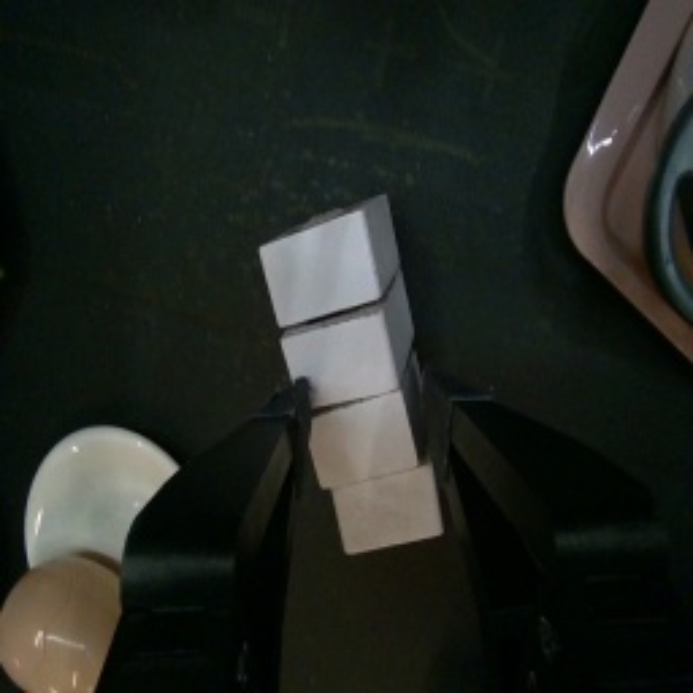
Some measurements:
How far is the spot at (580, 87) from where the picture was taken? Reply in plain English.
The spot at (580, 87) sits about 6.1 in away.
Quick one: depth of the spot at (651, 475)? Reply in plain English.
Estimated at 6.7 in.
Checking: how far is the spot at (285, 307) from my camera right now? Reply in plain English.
I'd estimate 5.5 in.
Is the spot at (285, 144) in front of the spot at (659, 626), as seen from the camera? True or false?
False
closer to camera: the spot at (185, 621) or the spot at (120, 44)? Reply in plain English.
That's the spot at (185, 621).
